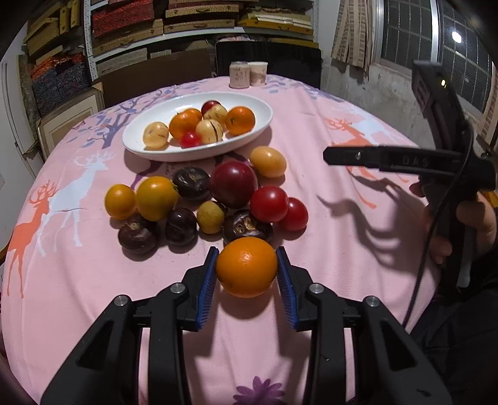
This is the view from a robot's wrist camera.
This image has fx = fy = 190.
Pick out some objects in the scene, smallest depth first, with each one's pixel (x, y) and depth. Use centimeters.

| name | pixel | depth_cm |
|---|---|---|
| red cherry tomato | [268, 204] | 13.8 |
| dark brown chestnut | [138, 235] | 14.3 |
| dark brown chestnut | [180, 229] | 14.7 |
| dark brown chestnut | [241, 224] | 15.0 |
| red cherry tomato | [296, 218] | 15.6 |
| dark brown chestnut | [192, 183] | 18.0 |
| red cherry tomato | [190, 139] | 23.2 |
| pale yellow fruit | [210, 131] | 24.2 |
| white oval plate | [163, 111] | 33.9 |
| white paper cup | [258, 69] | 51.4 |
| brown storage box | [124, 84] | 93.9 |

